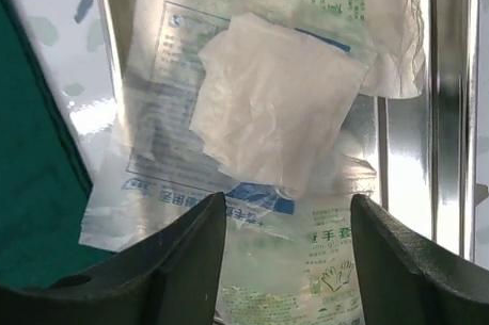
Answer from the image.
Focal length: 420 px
The green cloth at <16, 179> lies roughly 18.4 cm from the fingertips.
